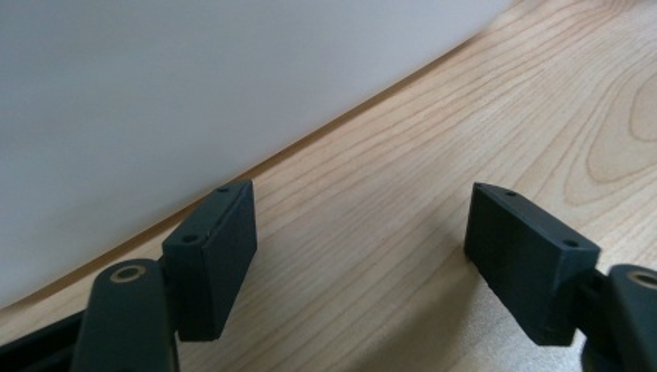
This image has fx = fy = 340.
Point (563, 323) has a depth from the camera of 6.3 cm.
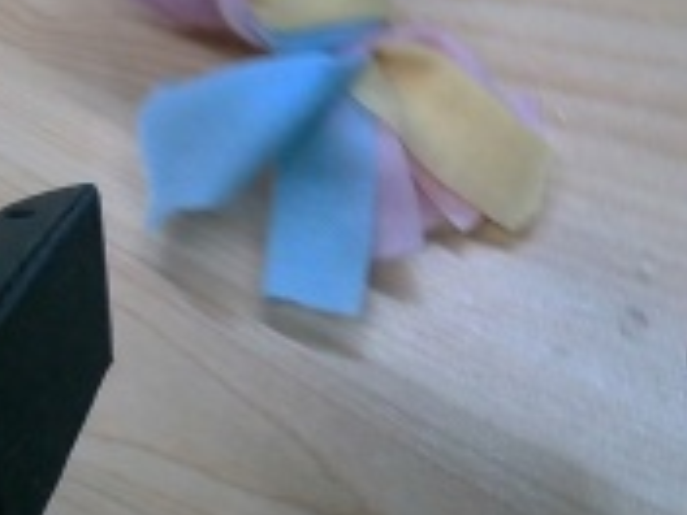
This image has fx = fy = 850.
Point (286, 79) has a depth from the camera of 12.7 cm.
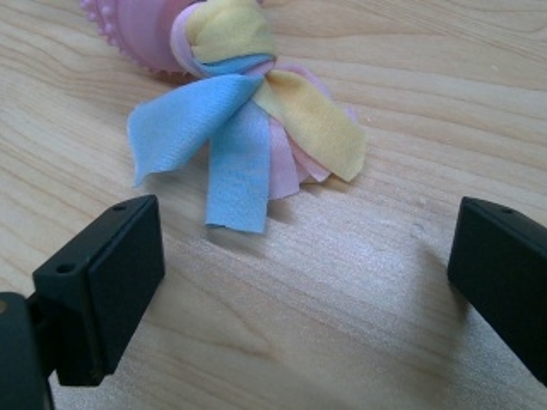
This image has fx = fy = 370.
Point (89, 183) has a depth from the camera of 11.4 cm.
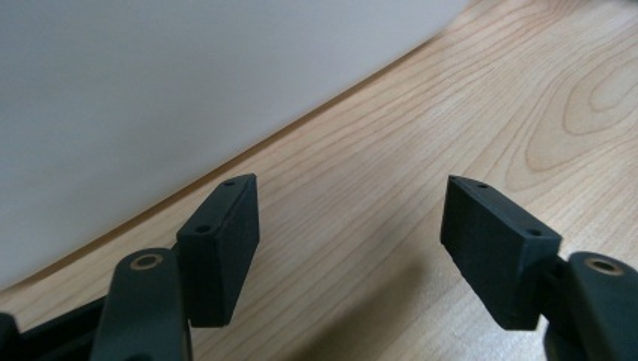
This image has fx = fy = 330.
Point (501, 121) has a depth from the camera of 14.4 cm.
